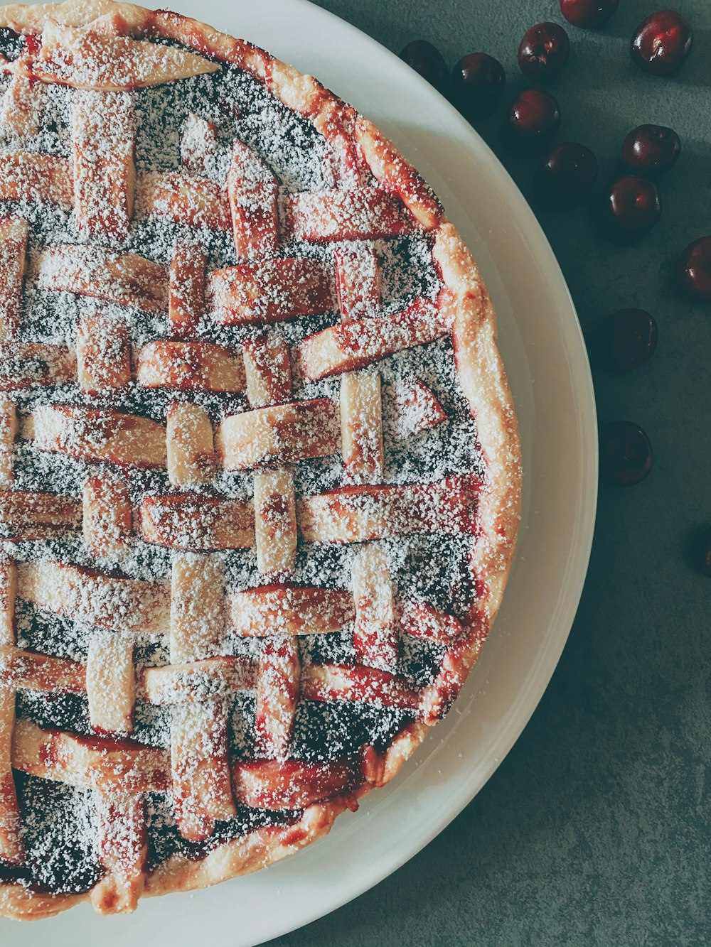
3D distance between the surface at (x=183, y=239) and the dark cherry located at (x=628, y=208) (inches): 6.4
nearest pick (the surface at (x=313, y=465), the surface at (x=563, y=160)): surface at (x=313, y=465)
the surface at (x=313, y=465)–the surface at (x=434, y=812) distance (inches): 5.1
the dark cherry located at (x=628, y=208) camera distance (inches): 15.4
